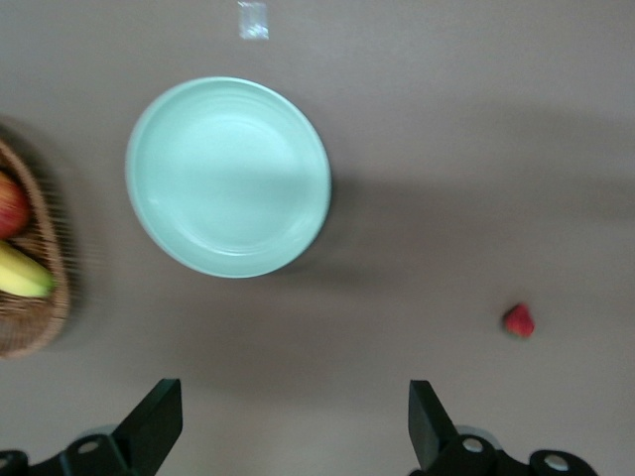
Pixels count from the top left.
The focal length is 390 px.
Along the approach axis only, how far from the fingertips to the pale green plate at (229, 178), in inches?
The forward distance from the fingertips along the tool axis to the pale green plate at (229, 178) is 9.6 in.
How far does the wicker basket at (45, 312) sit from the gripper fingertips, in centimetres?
The wicker basket at (45, 312) sits 41.2 cm from the gripper's fingertips.
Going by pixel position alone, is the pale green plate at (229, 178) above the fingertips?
Yes.
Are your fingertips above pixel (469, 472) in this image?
Yes.
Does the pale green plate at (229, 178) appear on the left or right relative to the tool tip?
With respect to the fingers, the pale green plate at (229, 178) is located on the left.
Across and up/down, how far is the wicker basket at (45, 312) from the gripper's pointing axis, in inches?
The in-plane displacement from the gripper axis to the wicker basket at (45, 312) amounts to 12.1 in left and 1.7 in down.
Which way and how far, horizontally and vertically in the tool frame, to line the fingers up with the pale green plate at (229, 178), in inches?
To center the pale green plate at (229, 178) on the tool axis, the gripper moves 3.3 in left and 4.2 in up.
